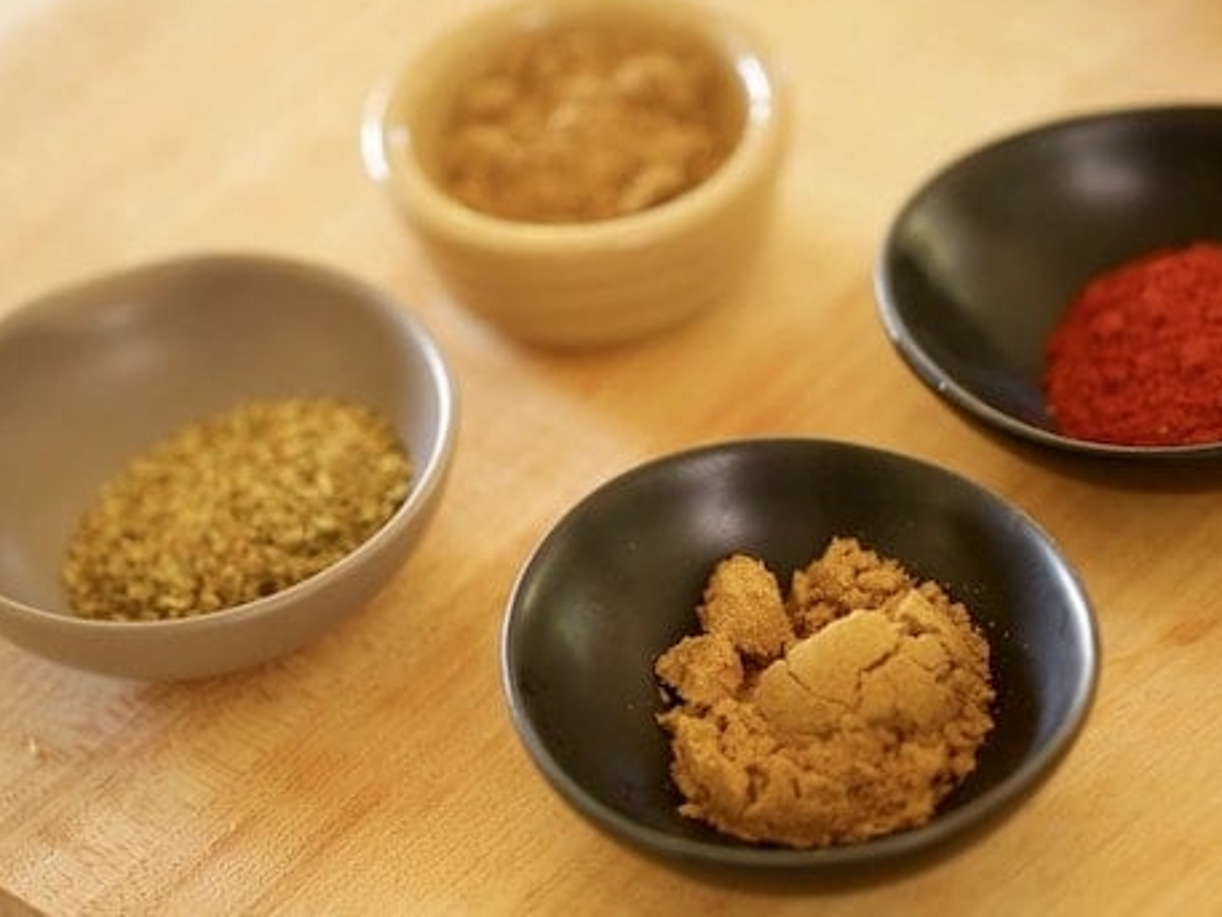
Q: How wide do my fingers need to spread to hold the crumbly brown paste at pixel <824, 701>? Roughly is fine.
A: 0.05 m or so.
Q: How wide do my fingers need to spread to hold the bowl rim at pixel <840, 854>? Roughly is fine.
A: 0.09 m or so.
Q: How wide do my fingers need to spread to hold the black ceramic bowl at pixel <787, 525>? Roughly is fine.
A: 0.10 m or so.
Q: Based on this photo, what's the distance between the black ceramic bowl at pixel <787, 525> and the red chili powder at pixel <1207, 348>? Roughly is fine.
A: It comes to 0.08 m.
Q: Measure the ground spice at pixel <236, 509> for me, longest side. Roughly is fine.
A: Estimated 0.06 m.
